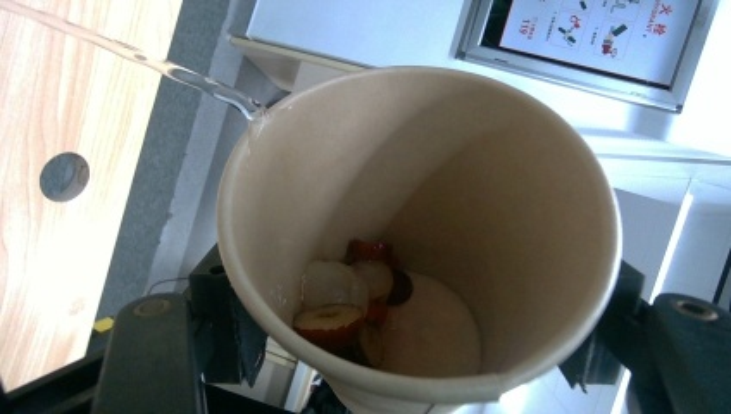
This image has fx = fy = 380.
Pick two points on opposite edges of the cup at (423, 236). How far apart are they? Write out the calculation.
Real size ≈ 7.0 cm
Endpoints: (227, 274), (613, 200)
Apparent size = √((613 − 227)² + (274 − 200)²) = 393 px
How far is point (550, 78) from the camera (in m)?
1.387
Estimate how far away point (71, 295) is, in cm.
40.6
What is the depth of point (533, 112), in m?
0.085
